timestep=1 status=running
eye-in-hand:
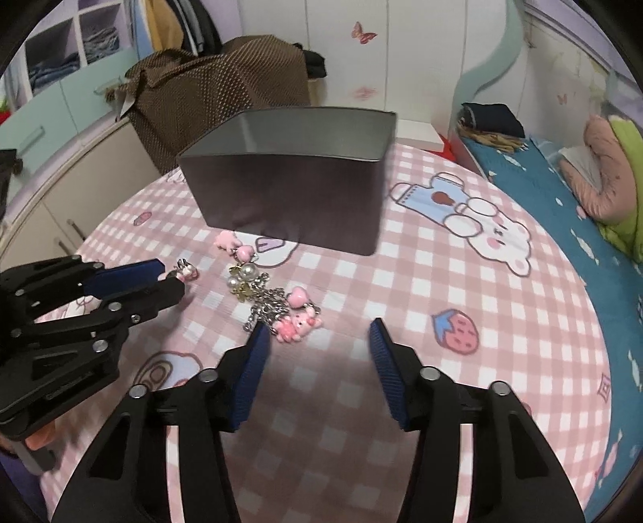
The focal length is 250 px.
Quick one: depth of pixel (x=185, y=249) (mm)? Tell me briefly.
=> Close to 183mm.
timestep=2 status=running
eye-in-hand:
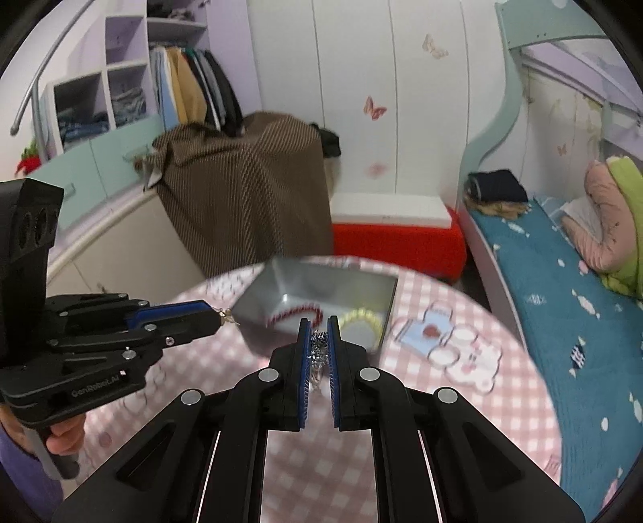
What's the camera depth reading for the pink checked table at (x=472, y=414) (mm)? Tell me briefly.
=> It's roughly 53mm from the lens.
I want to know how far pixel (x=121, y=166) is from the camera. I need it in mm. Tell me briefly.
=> Around 661mm.
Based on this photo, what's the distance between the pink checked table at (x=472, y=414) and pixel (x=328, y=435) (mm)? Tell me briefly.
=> They're about 169mm apart.
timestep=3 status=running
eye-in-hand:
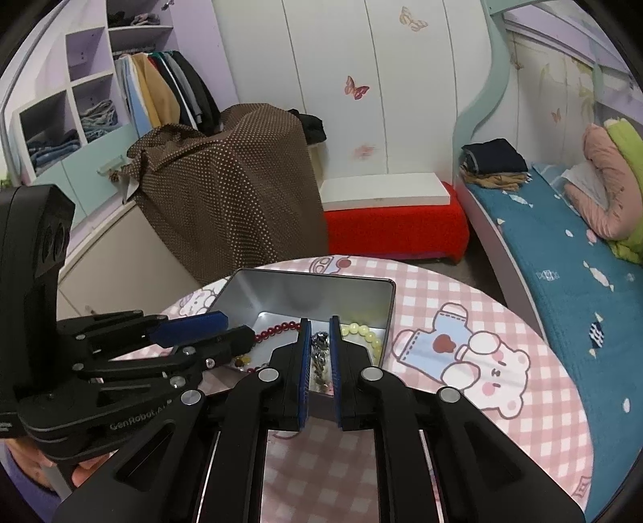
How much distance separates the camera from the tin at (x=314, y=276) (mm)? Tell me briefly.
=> 200mm.
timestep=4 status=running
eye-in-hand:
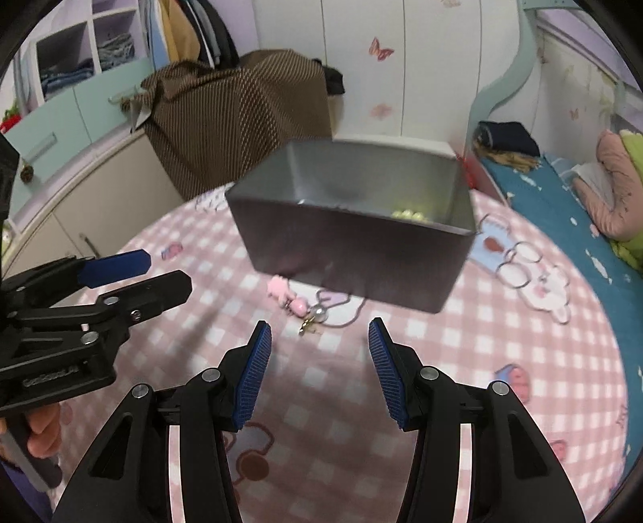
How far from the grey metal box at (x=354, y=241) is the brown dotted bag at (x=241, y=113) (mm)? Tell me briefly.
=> Just about 595mm.
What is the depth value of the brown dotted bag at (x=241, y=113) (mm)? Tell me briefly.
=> About 530mm.
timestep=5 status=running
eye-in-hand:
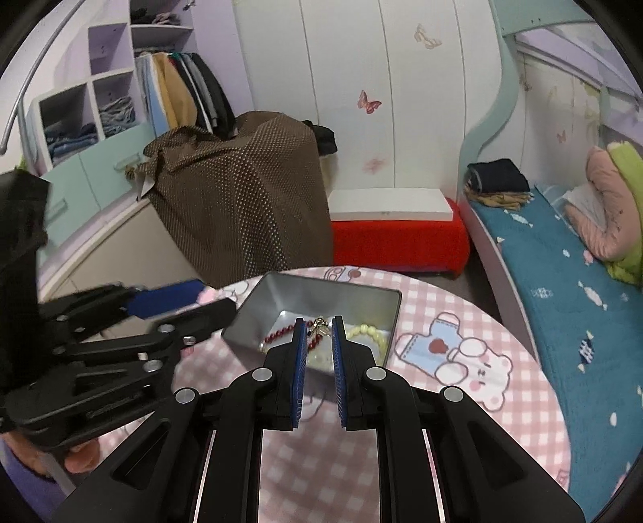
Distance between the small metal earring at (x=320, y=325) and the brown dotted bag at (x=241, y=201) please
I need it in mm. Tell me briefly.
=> Looks like 627mm.
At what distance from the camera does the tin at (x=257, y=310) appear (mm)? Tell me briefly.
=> Roughly 258mm from the viewpoint.
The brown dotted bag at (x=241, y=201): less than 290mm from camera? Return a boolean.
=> false
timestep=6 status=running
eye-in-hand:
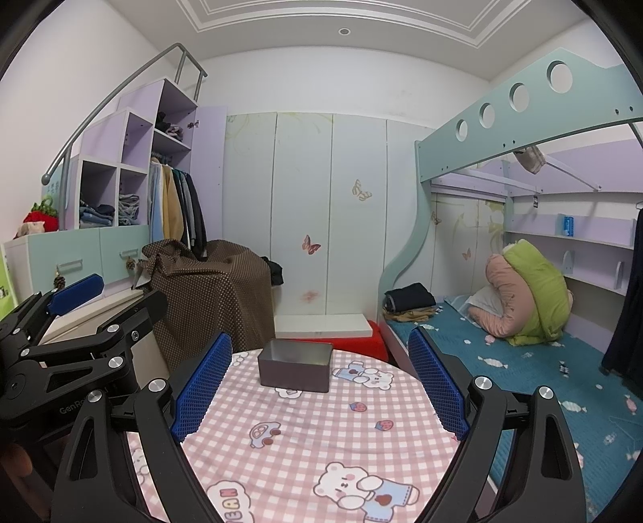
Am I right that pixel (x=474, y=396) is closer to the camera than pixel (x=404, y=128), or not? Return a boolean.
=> true
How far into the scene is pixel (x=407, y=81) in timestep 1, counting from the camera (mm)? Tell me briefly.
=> Pixel (x=407, y=81) in timestep 1 sits about 967mm away.
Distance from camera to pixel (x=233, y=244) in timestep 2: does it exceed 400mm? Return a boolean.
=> true
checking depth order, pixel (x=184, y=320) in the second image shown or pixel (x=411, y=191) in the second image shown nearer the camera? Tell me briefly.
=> Going with pixel (x=184, y=320) in the second image shown.
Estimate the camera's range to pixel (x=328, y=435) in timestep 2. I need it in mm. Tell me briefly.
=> 183mm from the camera.
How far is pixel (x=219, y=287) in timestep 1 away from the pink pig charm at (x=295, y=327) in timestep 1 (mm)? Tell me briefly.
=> Around 63mm.
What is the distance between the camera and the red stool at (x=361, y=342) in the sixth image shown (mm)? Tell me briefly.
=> The red stool at (x=361, y=342) in the sixth image shown sits about 1458mm away.
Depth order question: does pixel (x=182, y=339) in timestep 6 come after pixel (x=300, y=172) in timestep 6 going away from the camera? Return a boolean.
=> false
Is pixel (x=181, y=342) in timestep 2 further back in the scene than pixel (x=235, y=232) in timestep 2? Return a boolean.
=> false
